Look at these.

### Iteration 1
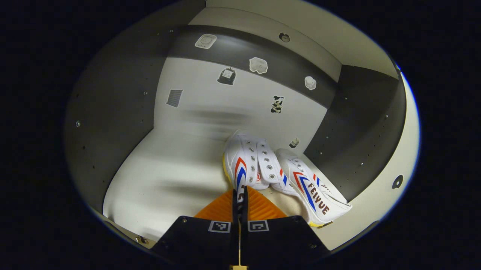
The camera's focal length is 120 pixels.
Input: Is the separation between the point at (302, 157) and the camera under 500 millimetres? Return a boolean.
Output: true
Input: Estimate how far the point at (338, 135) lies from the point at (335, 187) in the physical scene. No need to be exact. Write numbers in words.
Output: one hundred seventy-nine millimetres

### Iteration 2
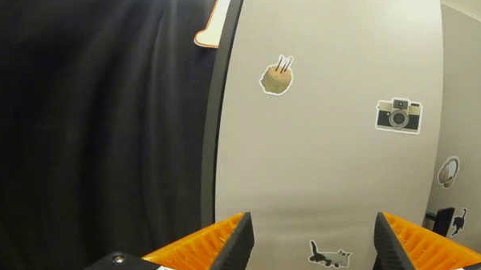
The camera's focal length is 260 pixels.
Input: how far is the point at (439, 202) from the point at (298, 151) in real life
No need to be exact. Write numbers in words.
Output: two hundred eighty-one millimetres
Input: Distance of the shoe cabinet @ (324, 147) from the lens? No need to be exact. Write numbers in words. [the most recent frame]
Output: two hundred eighty-two millimetres
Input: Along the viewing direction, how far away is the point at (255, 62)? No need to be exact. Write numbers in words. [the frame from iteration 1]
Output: two hundred nine millimetres
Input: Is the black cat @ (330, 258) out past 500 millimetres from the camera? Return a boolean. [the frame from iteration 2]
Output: false
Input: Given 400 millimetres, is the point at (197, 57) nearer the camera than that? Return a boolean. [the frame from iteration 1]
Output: true
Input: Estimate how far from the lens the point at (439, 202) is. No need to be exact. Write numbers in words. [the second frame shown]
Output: three hundred twenty-three millimetres
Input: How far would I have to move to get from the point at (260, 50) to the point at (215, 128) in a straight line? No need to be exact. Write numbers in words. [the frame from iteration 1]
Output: two hundred thirty-four millimetres
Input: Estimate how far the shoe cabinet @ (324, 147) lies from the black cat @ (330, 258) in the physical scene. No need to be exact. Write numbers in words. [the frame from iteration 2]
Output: one hundred seventy-one millimetres
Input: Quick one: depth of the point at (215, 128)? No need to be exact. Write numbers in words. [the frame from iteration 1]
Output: two hundred eighty millimetres
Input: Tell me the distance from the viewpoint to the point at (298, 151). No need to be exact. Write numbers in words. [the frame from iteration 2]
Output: two hundred ninety-three millimetres
